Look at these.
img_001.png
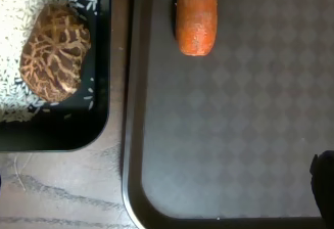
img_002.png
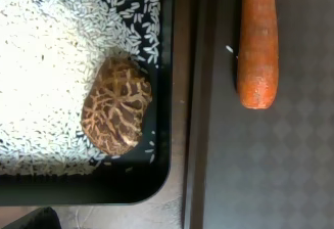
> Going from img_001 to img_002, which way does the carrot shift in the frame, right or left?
right
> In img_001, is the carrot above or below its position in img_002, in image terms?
above
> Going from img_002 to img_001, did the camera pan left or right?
right
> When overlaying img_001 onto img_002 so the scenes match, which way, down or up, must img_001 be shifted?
down
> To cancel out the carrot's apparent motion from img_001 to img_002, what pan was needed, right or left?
right
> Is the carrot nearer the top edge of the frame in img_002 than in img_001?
no
